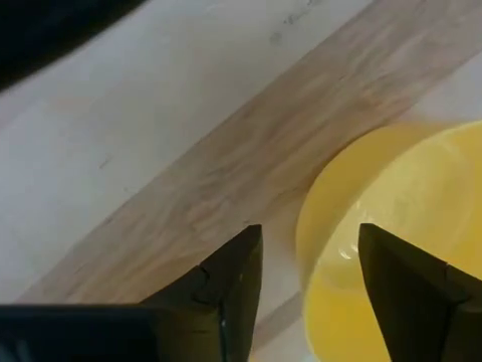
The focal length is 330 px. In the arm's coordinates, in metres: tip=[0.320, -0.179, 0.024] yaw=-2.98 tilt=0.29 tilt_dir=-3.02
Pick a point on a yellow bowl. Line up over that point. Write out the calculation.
Yellow bowl: pixel (470, 187)
Where the gripper would land: (314, 240)
Gap right in the image: about 0.090 m
Gap up in the image: about 0.000 m
Image right, in the arm's axes = (cos(yaw), sin(yaw)) = (cos(-2.98), sin(-2.98)) = (-0.987, -0.161)
Image up, in the arm's axes = (-sin(yaw), cos(yaw)) = (0.161, -0.987)
Move = gap right * image right + gap up * image up = 0.090 * (-0.987, -0.161) + 0.000 * (0.161, -0.987) = (-0.089, -0.014) m
Target = tip + move = (0.320, -0.179) + (-0.089, -0.014) = (0.231, -0.193) m
Distance to move = sqrt((-0.089)^2 + (-0.014)^2) = 0.090 m
Lined up before the move (within 0.02 m)? 0.090 >= 0.02, so no
